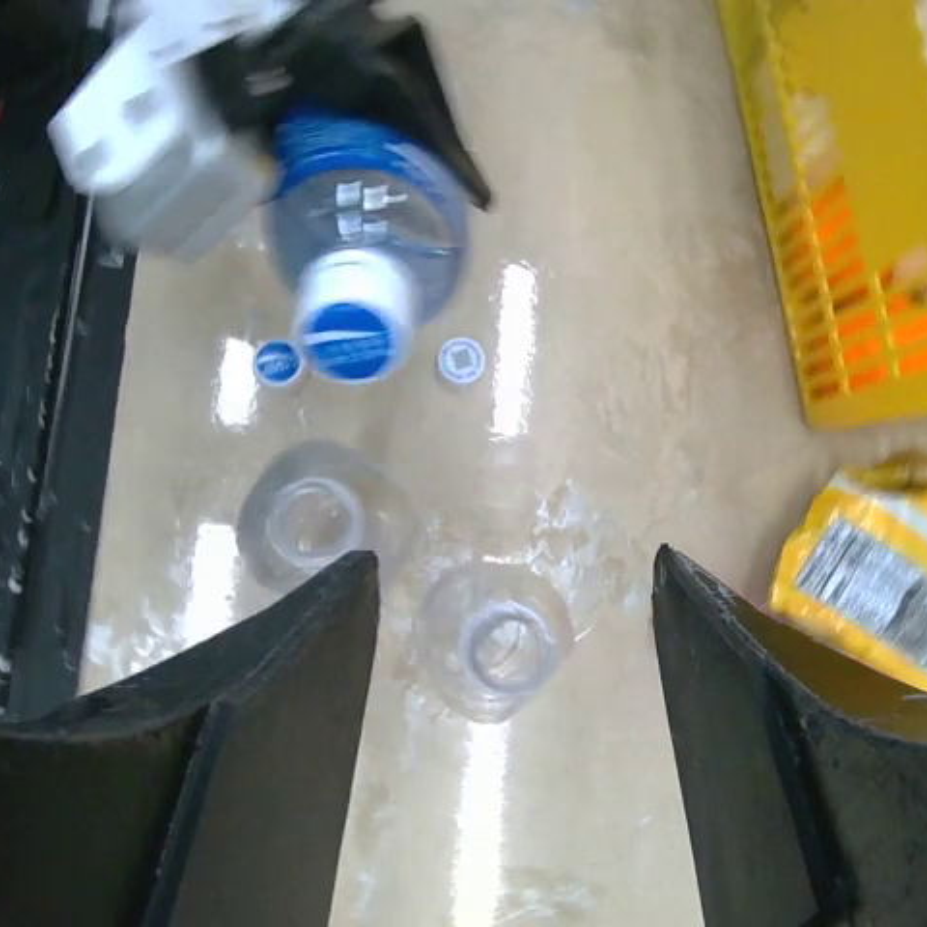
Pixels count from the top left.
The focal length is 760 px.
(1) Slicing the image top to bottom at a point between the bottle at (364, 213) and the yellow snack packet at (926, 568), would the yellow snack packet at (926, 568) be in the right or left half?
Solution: right
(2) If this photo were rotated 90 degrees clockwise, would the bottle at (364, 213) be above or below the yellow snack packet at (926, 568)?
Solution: above
